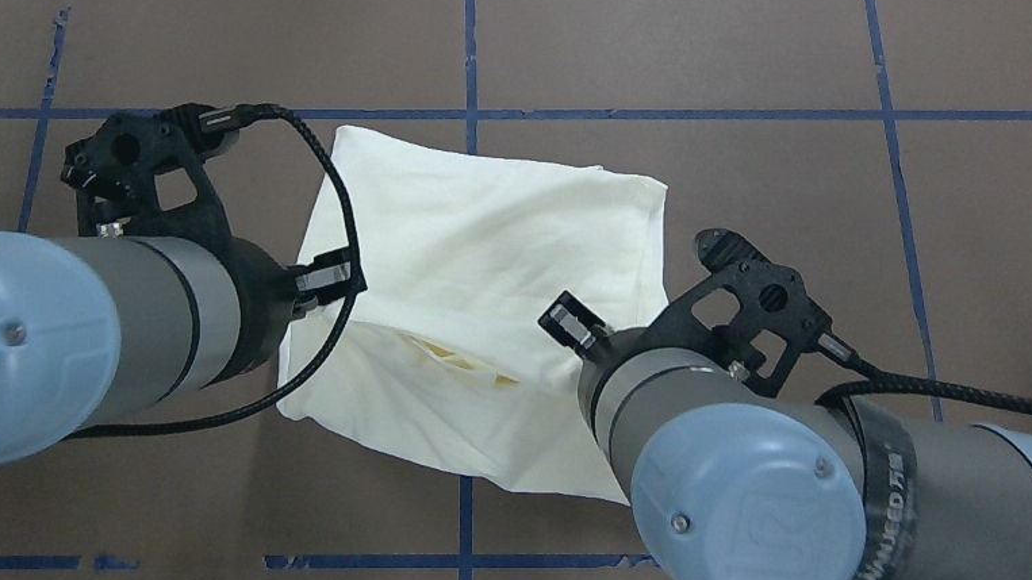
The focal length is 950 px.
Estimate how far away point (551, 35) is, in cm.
93.5
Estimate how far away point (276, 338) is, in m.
0.479
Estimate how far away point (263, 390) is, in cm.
80.7
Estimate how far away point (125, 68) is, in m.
0.912
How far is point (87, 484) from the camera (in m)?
0.772
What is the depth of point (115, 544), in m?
0.761
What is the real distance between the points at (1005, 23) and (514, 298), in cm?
56.9
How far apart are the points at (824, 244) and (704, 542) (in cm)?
58.2
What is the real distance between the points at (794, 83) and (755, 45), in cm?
5.3
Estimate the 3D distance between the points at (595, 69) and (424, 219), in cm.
23.5
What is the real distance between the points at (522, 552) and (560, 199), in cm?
29.8
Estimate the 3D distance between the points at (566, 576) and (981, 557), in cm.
44.7
